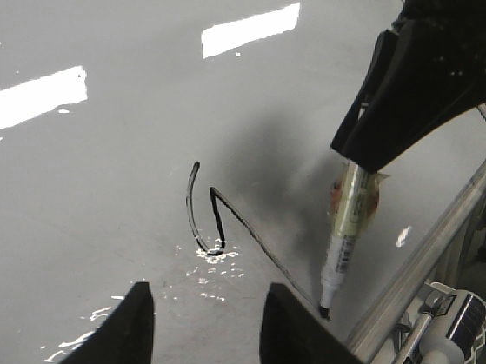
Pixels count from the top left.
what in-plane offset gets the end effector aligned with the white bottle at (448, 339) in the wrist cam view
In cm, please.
right 24.1, down 21.6

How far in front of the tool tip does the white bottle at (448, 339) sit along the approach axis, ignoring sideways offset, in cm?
24.9

